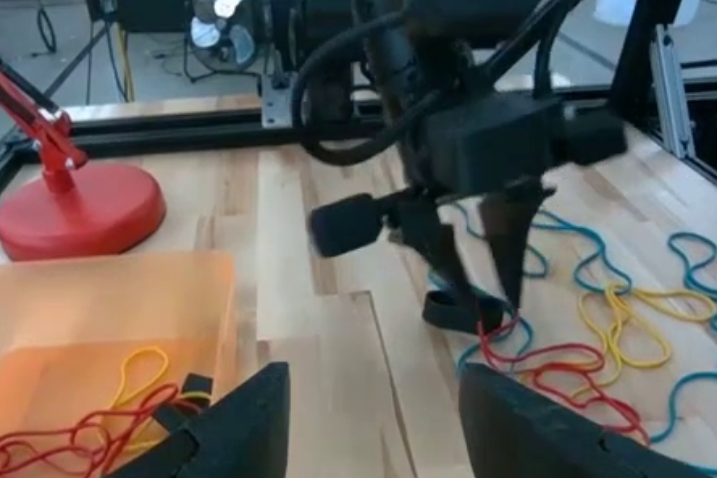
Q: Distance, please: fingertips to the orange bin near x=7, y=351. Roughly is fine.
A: roughly 35 cm
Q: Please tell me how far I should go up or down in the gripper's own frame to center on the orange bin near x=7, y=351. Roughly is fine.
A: 11 cm down
